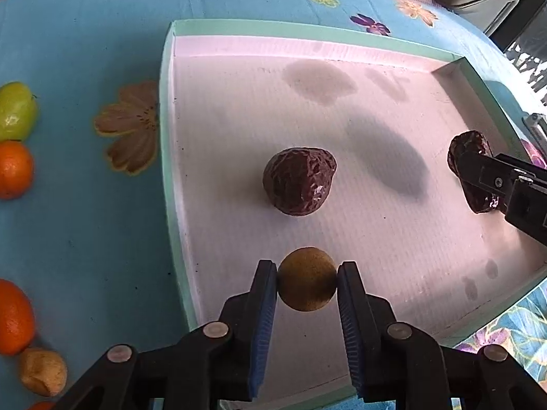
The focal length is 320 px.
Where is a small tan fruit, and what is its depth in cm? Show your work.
Pixel: (307, 270)
Edges: (307, 247), (307, 311)
Size in the image = 311 - 247 = 64 px
Real size: about 2.5 cm
Depth = focal length * real size / size in the image = 320 * 2.5 / 64 = 12.5 cm
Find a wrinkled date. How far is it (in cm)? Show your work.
Pixel: (299, 174)
Edges: (287, 214), (306, 147)
Size in the image = sqrt((306 - 287)^2 + (214 - 147)^2) = 70 px
Real size: about 3.4 cm
Depth = focal length * real size / size in the image = 320 * 3.4 / 70 = 15.5 cm
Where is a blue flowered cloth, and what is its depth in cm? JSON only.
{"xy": [85, 245], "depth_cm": 13.0}
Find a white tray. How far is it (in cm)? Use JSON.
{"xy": [385, 104], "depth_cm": 24.6}
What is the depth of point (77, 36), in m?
0.187
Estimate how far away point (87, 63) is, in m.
0.180
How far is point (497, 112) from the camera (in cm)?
27.0
